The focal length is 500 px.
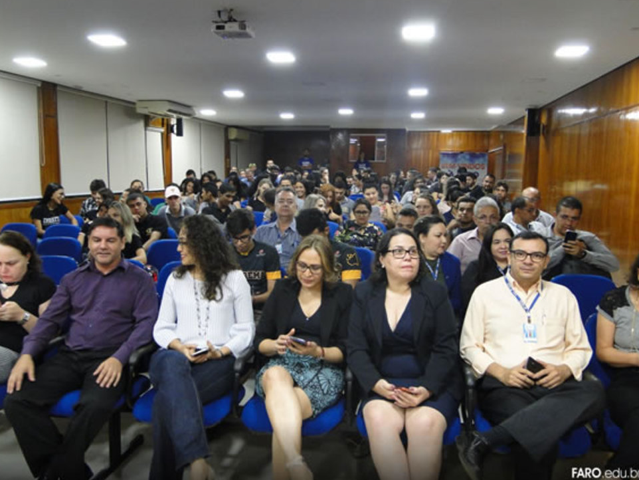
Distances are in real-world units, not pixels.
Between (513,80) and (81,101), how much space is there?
834 centimetres

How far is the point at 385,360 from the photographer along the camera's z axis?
2631mm

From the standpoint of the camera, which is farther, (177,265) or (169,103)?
(169,103)

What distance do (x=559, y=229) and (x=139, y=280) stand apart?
3179mm

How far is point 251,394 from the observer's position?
372 cm

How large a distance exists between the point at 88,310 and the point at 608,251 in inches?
139

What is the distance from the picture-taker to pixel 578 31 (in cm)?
538

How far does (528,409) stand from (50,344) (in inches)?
98.3

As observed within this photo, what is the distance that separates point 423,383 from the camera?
2473 mm

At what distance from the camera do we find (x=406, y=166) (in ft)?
64.9

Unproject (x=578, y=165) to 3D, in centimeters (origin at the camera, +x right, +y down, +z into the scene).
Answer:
(459, -133, 885)

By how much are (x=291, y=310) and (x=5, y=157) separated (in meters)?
7.79

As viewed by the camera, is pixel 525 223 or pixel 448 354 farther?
pixel 525 223

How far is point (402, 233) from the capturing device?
274cm

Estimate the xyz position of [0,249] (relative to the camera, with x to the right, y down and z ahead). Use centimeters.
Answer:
(-183, 5, 291)

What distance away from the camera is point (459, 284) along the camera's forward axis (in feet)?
12.1

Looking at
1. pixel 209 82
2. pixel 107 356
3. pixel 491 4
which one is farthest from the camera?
pixel 209 82

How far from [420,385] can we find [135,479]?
5.22 feet

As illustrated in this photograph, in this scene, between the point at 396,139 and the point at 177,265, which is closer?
the point at 177,265

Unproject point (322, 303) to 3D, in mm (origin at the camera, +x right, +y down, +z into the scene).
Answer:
(17, 354, 2809)

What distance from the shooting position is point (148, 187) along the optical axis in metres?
13.0

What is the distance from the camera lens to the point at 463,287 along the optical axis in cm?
345

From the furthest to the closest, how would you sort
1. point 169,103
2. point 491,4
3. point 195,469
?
1. point 169,103
2. point 491,4
3. point 195,469
